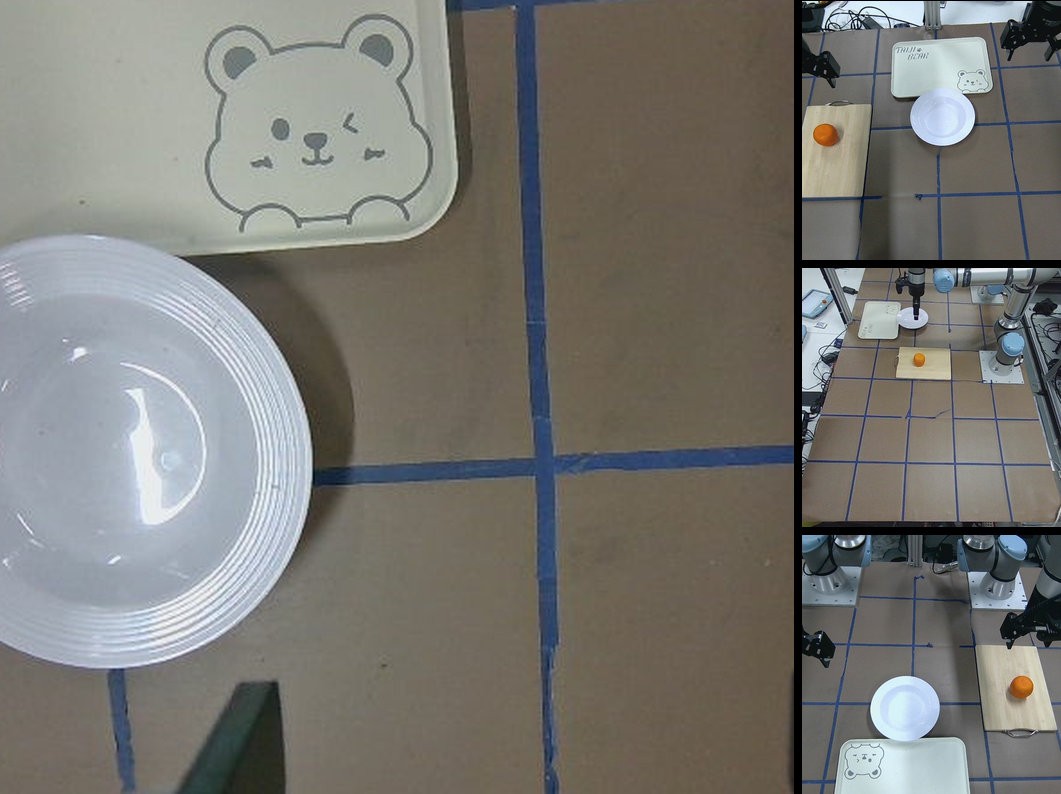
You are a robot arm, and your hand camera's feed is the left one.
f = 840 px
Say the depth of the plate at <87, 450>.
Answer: 463 millimetres
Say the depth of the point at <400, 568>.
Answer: 460 millimetres
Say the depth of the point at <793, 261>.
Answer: 409 millimetres
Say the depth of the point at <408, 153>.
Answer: 421 millimetres
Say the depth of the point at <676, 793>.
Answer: 464 millimetres
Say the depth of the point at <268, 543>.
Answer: 437 millimetres
